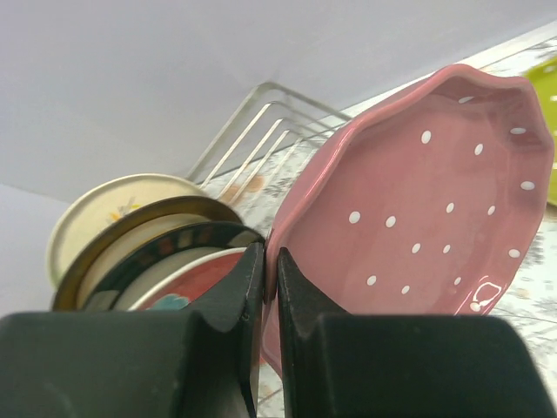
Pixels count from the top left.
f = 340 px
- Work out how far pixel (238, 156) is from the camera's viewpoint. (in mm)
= 518
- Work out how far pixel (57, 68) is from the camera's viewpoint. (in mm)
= 334
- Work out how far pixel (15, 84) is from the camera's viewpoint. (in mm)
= 343
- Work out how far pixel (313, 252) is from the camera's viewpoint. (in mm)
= 161
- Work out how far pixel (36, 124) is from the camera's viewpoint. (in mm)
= 400
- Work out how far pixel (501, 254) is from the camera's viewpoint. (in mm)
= 235
